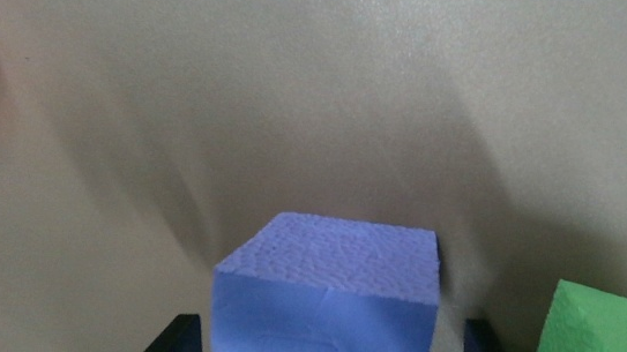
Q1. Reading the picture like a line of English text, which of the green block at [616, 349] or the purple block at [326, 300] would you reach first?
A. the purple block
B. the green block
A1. A

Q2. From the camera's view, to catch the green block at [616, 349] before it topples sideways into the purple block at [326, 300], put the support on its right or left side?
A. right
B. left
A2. B

